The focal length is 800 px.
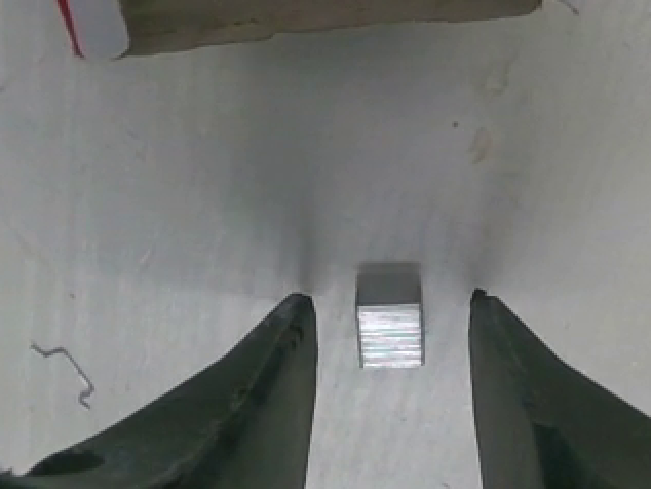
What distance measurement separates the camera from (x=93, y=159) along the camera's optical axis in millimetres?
142

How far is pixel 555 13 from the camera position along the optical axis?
0.403 ft

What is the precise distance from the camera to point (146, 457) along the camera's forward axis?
0.078 m

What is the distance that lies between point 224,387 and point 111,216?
59mm

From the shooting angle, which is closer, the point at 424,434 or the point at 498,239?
the point at 498,239

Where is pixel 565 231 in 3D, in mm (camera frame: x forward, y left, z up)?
(145, -45, 2)

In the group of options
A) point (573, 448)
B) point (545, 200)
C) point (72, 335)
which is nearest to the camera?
point (573, 448)

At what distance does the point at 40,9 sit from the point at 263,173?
44 mm

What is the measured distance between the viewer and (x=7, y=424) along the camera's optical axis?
0.589ft

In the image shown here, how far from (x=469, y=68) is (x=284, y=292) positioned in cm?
5.6

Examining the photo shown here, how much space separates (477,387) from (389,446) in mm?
40

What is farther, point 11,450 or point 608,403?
point 11,450

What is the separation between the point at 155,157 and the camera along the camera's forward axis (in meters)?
0.141

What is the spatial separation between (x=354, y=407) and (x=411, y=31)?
0.083m

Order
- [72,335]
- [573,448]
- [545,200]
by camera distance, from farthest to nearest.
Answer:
[72,335] > [545,200] > [573,448]

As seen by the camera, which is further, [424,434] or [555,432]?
[424,434]

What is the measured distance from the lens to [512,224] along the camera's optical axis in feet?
0.475

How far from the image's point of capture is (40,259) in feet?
0.509

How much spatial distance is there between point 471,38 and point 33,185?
0.081 meters

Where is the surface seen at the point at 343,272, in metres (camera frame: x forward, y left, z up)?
(0.153, -0.004, -0.005)

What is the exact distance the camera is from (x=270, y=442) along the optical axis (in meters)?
0.099

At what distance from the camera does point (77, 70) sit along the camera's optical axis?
0.134 m

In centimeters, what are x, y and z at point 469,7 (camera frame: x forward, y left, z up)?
(11.9, -2.2, 3.6)
